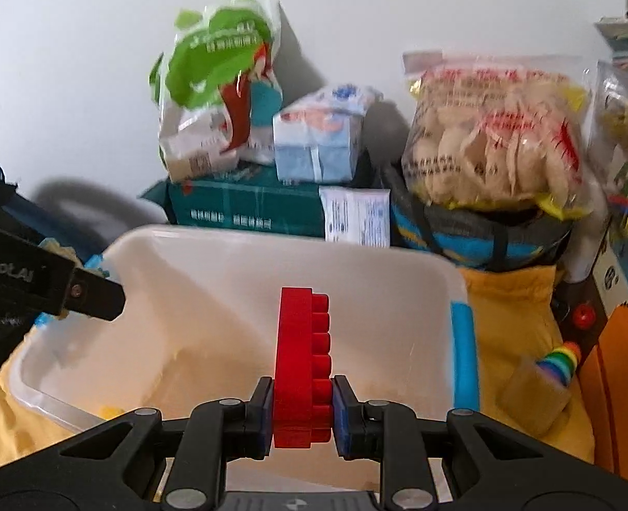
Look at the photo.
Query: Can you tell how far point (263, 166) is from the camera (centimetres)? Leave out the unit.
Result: 55.6
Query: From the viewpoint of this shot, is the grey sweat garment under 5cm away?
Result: No grey sweat garment visible
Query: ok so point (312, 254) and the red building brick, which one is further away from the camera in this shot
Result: point (312, 254)
